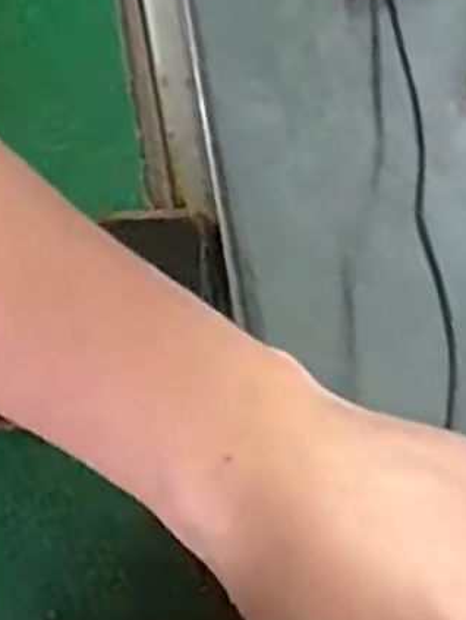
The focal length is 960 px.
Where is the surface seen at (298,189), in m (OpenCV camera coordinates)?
(0.024, -0.044, 0.344)

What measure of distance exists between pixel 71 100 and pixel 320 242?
0.476ft

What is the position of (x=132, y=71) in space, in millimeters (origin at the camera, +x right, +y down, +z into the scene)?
(-41, -99, 400)

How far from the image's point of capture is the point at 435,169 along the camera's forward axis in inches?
13.53

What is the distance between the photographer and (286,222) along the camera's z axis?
341 mm

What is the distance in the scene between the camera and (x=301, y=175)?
1.134 ft

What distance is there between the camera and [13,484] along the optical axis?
343mm

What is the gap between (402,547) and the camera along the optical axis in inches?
8.37

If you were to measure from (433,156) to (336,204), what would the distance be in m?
0.04

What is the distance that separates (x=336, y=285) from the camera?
0.34 meters

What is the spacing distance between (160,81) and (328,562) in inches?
9.31

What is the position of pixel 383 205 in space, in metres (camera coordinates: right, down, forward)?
(0.054, -0.038, 0.340)

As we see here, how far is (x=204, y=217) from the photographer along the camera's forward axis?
1.186 feet

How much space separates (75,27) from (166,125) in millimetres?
73

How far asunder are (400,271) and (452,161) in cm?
4.8

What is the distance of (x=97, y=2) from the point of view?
1.368 ft

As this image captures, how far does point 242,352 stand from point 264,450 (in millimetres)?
30

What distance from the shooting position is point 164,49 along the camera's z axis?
39.1 cm
